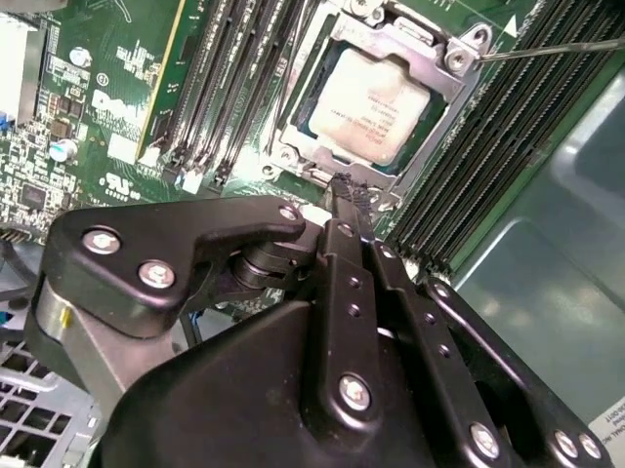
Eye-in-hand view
Q: For this image, determine the depth of the surface at 340,106.
A: 16.7 cm
Q: Which one is closer to the lens, the surface at 70,68 or the surface at 342,270, in this image?
A: the surface at 342,270
Q: How far back from the lens is the surface at 195,125?
A: 17.5 cm
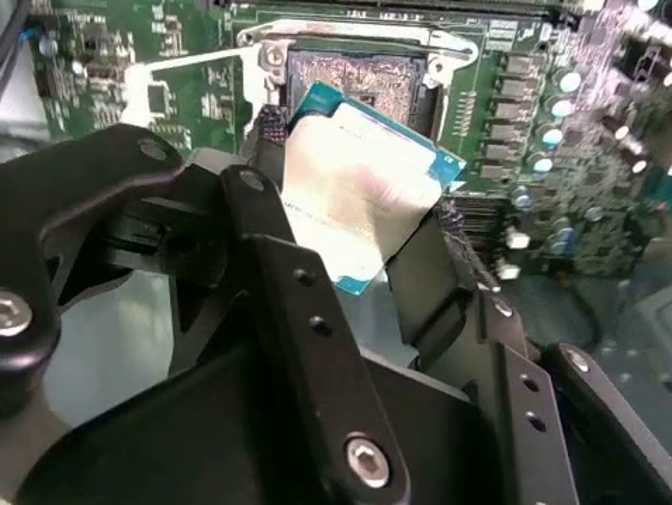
Q: For this image, determine the depth of the surface at 399,259.
A: 15.7 cm
Q: Which one is closer to the lens, the surface at 30,224 or the surface at 343,180, in this image?
A: the surface at 30,224
Q: How far back from the lens is the surface at 466,61?
A: 23.9 cm
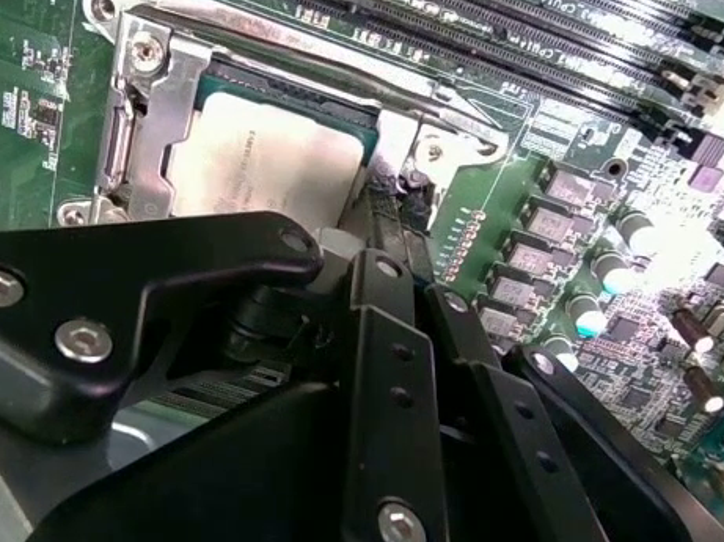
Q: For this image, determine the depth of the surface at 647,234.
A: 15.3 cm
Q: Which one is closer to the lens, the surface at 661,44 or the surface at 52,209, in this image?
A: the surface at 661,44
Q: How far back from the lens is the surface at 71,197?
A: 16.1 cm
